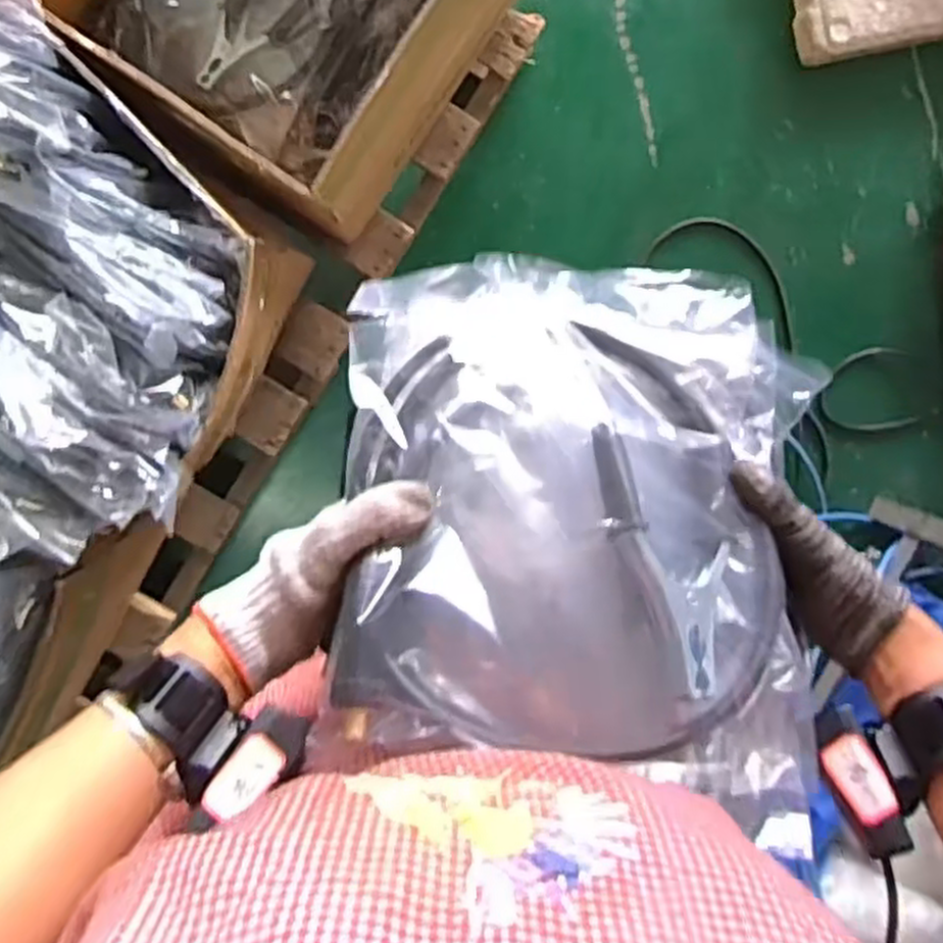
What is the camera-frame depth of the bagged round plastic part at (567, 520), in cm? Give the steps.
Edges: (748, 288), (748, 835)
Actual size across the view ≈ 31.0 cm
Size in the image = 835 − 288 = 547 px
Focal length ≈ 800 px
Distance from the camera = focal length × actual size ÷ size in the image = 800 × 31.0 ÷ 547 = 45.3 cm
